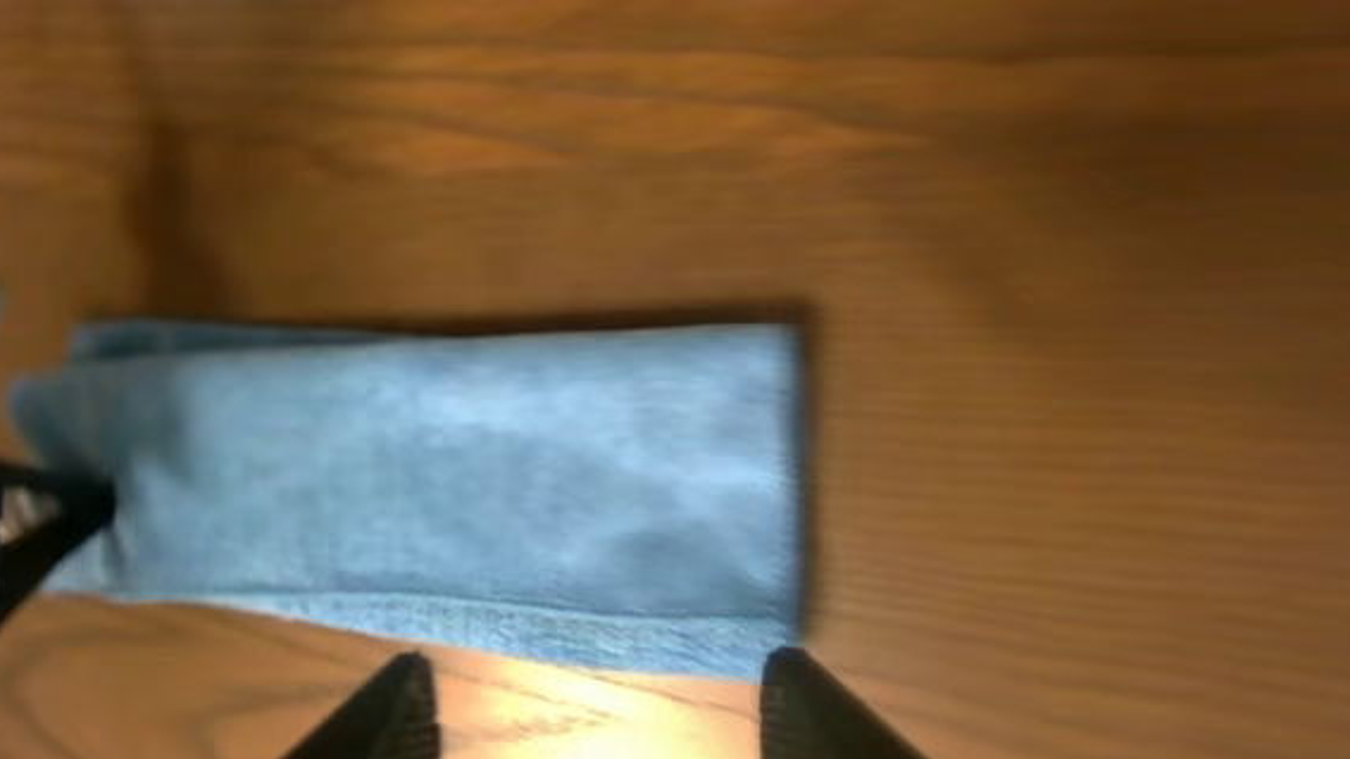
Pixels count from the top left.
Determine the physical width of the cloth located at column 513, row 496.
It measures about 10.3 centimetres.
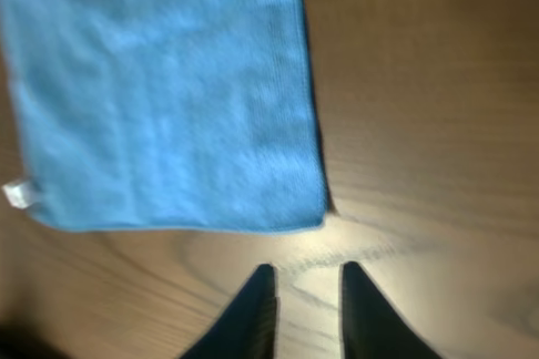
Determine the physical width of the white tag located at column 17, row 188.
It measures about 2.8 centimetres.
